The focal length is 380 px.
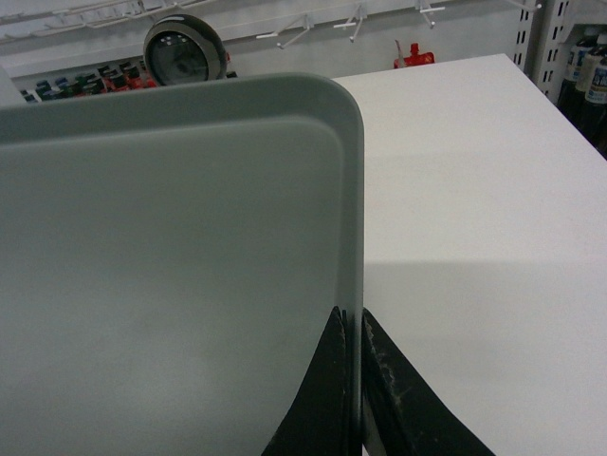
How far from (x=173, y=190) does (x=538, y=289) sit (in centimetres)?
22.2

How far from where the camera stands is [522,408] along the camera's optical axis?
7.30 inches

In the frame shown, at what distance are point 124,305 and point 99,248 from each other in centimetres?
3.0

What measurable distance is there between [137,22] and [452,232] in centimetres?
108.0

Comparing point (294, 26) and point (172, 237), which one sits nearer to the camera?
point (172, 237)

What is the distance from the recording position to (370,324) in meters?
0.089

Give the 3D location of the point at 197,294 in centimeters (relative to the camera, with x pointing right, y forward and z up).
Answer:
(-3.6, 12.1, -1.9)

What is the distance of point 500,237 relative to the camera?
0.278 m

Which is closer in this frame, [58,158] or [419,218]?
[58,158]

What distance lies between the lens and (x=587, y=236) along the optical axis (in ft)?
0.865

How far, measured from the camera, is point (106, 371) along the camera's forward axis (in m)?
0.113

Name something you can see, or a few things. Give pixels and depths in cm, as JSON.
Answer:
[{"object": "round scanner", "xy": [185, 52], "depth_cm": 44.8}]

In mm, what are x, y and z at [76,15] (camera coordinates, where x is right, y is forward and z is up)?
(-633, 1022, 594)

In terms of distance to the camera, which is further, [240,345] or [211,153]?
[211,153]

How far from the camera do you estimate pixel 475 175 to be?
342 millimetres

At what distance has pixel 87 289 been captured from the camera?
131 mm

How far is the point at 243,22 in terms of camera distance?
96.4cm

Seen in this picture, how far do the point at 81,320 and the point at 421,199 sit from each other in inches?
10.74
